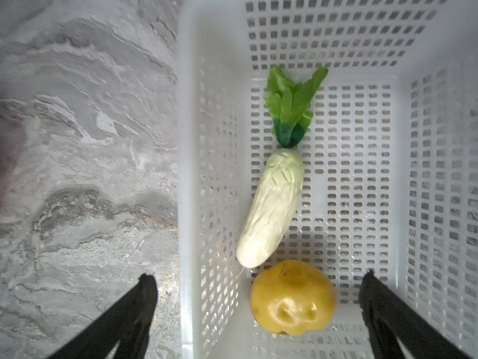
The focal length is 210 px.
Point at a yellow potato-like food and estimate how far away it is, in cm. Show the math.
Position in the image: (293, 292)
Edges: (251, 309), (332, 286)
Apparent span = √((332 - 251)² + (309 - 286)²) = 84 px
Actual span ≈ 8.8 cm
Depth = focal length · actual span / apparent span = 210 · 8.8 / 84 = 22.0 cm
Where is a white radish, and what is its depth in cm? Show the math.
Position in the image: (276, 197)
Edges: (251, 268), (294, 150)
Apparent span = √((294 - 251)² + (268 - 150)²) = 126 px
Actual span ≈ 12.7 cm
Depth = focal length · actual span / apparent span = 210 · 12.7 / 126 = 21.2 cm
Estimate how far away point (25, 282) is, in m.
0.287
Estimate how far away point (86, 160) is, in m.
0.277
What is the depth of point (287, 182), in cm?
20.9
